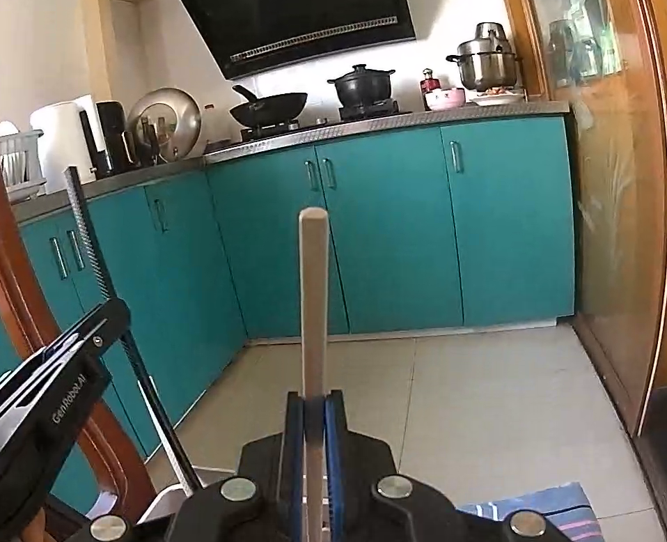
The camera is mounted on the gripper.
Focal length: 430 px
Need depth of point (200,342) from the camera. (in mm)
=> Close to 1410 millimeters.
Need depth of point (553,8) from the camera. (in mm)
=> Close to 1163 millimeters.
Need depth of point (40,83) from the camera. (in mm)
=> Close to 1295 millimeters.
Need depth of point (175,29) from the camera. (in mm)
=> Close to 1883 millimeters.
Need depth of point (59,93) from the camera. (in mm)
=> Close to 1398 millimeters.
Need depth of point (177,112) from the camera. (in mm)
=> Close to 1557 millimeters.
